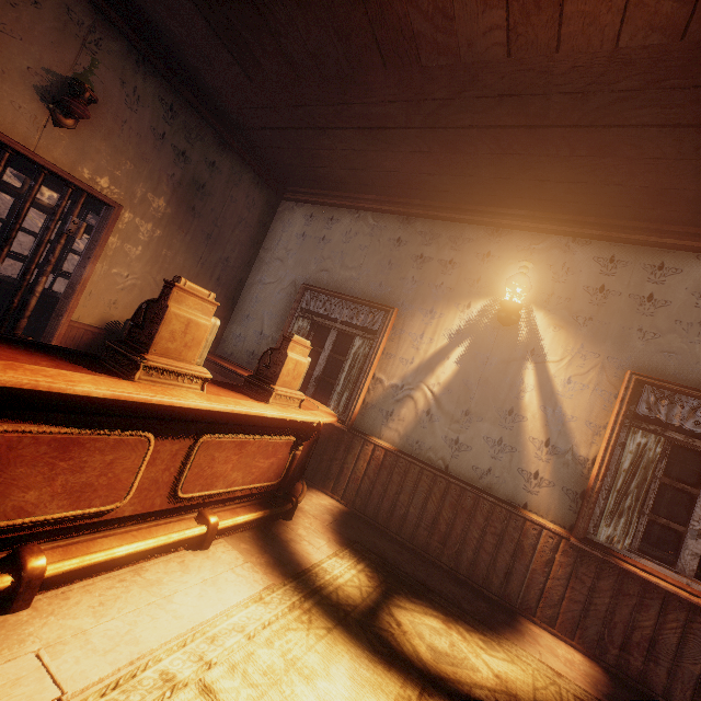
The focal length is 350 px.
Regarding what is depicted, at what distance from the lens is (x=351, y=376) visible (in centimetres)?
451

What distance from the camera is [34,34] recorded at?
9.95 ft

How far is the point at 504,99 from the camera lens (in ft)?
9.21

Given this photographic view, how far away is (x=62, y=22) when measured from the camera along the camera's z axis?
10.3 ft

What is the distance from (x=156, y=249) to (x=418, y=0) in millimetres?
3728

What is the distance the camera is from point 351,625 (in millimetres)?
2141

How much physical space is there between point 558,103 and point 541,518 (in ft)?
11.7

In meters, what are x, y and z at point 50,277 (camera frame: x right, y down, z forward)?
(-12.22, -2.97, 14.30)

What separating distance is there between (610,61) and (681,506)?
478cm

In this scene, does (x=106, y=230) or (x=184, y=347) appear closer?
(x=184, y=347)

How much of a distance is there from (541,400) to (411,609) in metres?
2.28

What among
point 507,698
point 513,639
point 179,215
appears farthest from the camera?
point 179,215

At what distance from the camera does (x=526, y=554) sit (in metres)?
3.29

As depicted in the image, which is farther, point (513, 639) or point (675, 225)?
point (675, 225)

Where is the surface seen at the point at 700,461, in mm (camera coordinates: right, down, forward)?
(7297, 2318, 7309)

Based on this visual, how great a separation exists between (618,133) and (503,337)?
1971mm

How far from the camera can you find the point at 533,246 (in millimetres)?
3973

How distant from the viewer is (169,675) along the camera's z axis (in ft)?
4.70

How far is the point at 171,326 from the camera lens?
197 cm

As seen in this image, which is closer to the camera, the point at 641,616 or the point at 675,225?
the point at 641,616

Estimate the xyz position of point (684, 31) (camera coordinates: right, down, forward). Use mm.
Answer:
(1892, -1811, 1988)

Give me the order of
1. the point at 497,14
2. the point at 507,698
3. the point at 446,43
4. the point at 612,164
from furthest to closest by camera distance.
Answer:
the point at 612,164 → the point at 446,43 → the point at 497,14 → the point at 507,698

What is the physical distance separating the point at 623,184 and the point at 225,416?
12.8 feet
